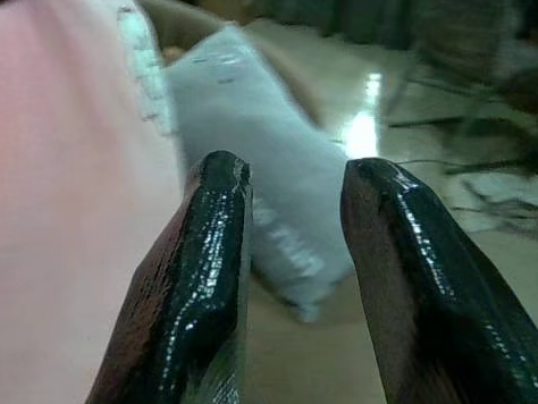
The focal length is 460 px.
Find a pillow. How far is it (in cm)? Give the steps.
Position in the image: (235, 107)
Endpoints: (196, 46), (341, 278)
Size in pixels = √((341 - 196)² + (278 - 46)²) = 274 px
Real size ≈ 38.6 cm
Depth = focal length · real size / size in pixels = 460 · 38.6 / 274 = 64.8 cm
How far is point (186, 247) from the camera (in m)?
0.07
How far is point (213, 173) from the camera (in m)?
0.08
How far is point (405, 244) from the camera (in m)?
0.07
